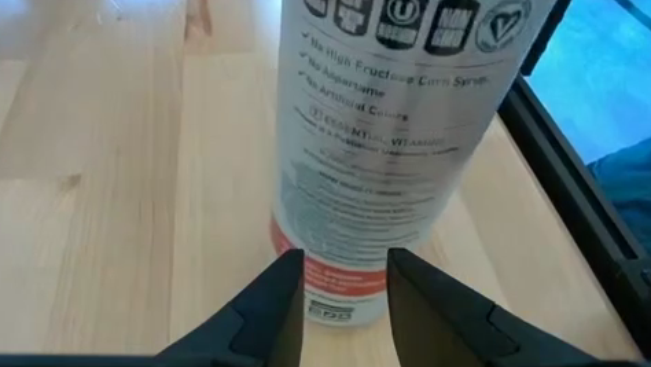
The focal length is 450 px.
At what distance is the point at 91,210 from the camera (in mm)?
200

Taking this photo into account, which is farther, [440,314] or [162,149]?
[162,149]

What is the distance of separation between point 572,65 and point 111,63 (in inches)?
62.63

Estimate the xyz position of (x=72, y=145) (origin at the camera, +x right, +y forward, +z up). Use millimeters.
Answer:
(-132, 224, 20)

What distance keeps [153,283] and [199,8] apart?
21.8 cm

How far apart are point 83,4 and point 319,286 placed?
0.937ft

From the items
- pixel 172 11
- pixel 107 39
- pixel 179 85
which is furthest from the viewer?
pixel 172 11

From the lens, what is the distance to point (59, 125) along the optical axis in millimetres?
231

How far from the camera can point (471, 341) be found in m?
0.063

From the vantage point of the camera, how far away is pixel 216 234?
0.199m

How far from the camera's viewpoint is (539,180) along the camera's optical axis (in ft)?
0.807

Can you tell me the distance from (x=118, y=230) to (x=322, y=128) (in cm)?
13.4

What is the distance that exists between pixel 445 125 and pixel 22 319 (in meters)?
0.172

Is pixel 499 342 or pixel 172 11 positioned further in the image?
pixel 172 11

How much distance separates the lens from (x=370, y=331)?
178 millimetres

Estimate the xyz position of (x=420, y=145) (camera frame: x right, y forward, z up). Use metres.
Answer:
(0.021, 0.101, 0.009)

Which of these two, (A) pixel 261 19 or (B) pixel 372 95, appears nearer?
(B) pixel 372 95

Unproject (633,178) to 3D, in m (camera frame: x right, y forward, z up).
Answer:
(0.400, 0.595, 0.007)

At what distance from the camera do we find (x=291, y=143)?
11.3 cm

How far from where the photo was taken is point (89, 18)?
0.298m

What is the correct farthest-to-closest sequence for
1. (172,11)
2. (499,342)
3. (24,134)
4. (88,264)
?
(172,11) > (24,134) > (88,264) > (499,342)

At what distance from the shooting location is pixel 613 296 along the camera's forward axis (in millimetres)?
204

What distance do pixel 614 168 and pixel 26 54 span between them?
68.6 cm
